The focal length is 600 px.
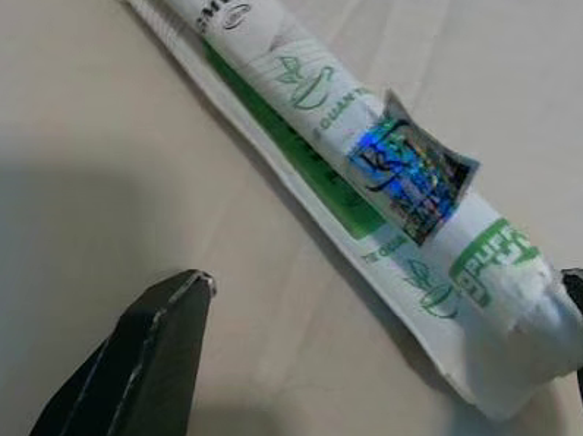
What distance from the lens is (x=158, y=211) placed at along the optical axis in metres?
0.136

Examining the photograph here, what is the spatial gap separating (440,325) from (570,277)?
0.024m

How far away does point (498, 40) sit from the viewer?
0.171m

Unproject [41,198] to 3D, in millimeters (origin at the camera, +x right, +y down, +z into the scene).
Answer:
(-55, -5, 138)

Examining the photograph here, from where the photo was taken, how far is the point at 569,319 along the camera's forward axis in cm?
9.2

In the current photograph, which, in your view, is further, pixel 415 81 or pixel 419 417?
pixel 415 81

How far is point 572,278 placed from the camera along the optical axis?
0.099 metres

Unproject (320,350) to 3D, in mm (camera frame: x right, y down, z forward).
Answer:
(6, 27, 122)

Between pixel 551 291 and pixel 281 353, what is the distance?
5.4cm

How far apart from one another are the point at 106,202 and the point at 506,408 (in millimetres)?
94

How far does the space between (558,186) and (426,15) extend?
0.221ft

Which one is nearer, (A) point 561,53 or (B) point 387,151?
(B) point 387,151

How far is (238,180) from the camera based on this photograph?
0.141m

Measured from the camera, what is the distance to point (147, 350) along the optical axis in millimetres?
81

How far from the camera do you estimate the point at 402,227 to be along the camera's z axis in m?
0.115

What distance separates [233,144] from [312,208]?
0.098 ft

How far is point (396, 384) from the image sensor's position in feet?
0.389

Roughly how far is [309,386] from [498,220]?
4.9 cm

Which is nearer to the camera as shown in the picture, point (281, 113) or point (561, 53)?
point (281, 113)

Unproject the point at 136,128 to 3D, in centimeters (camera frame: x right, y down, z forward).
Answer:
(-3.7, -2.2, 14.7)

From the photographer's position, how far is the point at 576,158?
14.8cm
